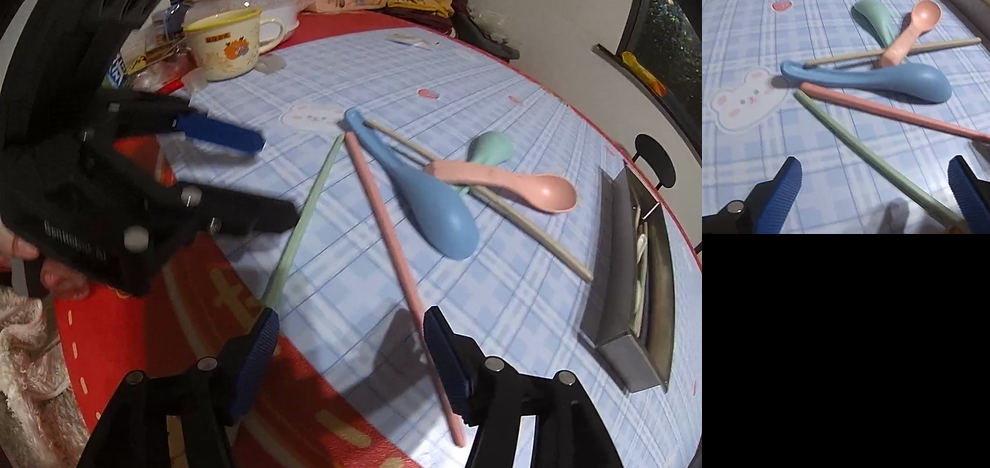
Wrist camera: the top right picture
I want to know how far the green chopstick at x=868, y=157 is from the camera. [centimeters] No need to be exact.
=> Approx. 16 centimeters.
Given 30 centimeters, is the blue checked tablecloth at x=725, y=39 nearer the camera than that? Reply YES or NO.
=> YES.
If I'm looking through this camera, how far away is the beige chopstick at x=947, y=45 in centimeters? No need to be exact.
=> Approx. 24 centimeters.
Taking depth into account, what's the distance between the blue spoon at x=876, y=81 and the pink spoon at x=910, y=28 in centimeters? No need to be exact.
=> Approx. 8 centimeters.
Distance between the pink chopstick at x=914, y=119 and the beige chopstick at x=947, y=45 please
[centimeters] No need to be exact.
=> Approx. 12 centimeters.
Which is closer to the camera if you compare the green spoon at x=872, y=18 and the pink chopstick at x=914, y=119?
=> The pink chopstick.
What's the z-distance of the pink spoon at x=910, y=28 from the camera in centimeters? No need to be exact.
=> Approx. 21 centimeters.
